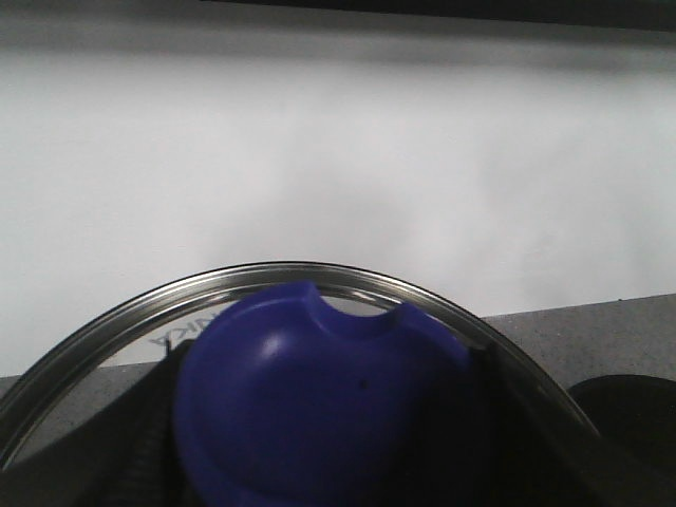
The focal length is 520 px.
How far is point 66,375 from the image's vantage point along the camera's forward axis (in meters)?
0.149

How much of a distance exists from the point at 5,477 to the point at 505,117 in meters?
0.398

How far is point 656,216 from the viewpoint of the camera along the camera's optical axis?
52.5 centimetres

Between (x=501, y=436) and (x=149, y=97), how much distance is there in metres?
0.290

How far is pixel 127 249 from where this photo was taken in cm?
37.1

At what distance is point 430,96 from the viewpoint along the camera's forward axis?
0.372 meters

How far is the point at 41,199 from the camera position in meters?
0.333

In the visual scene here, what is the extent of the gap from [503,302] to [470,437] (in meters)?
0.469

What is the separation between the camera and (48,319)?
0.386 meters

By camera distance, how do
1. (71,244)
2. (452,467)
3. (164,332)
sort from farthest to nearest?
1. (71,244)
2. (164,332)
3. (452,467)

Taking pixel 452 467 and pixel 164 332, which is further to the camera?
pixel 164 332

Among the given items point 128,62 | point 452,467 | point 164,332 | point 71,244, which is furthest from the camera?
point 71,244

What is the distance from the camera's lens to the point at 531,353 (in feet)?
1.650

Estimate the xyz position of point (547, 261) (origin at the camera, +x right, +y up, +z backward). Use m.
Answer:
(0.206, -0.029, -0.517)

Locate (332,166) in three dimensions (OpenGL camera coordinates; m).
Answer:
(-0.005, 0.049, -0.382)

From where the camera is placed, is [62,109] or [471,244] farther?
[471,244]

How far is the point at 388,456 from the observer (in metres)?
0.093

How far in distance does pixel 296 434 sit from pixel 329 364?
0.014m

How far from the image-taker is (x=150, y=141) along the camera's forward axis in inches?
13.02

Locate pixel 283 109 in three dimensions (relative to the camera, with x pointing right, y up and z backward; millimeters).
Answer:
(-36, 82, -345)

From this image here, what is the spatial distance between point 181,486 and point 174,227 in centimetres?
30.2
